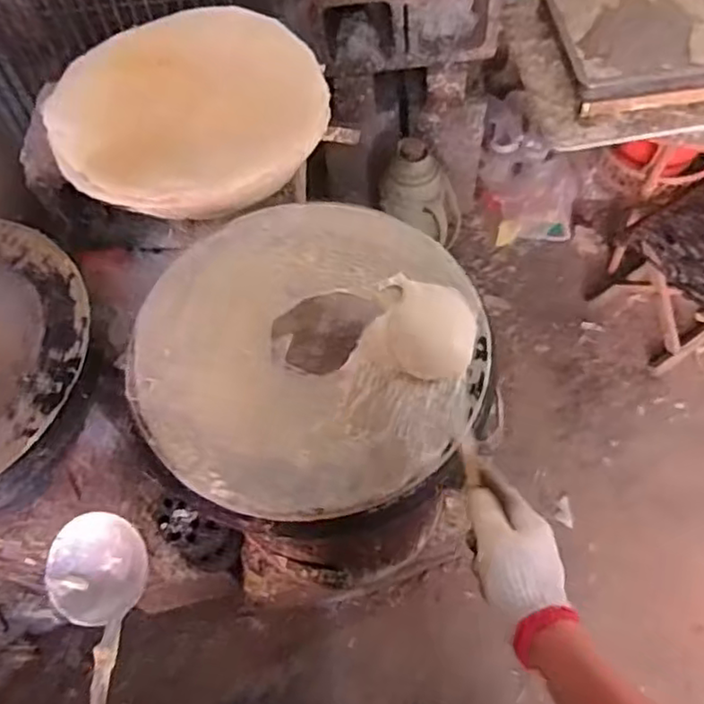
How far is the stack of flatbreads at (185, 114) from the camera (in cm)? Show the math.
Edge pixels: (39, 112), (330, 112)
Physical size ≈ 40.6 cm
Size in pixels = 330 − 39 = 291 px
Focal length ≈ 660 px
Distance from the camera = focal length × physical size ÷ size in pixels = 660 × 40.6 ÷ 291 = 92.1 cm
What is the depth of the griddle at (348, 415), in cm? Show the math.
Edge pixels: (124, 369), (490, 369)
Physical size ≈ 40.2 cm
Size in pixels = 490 − 124 = 366 px
Distance from the camera = focal length × physical size ÷ size in pixels = 660 × 40.2 ÷ 366 = 72.5 cm
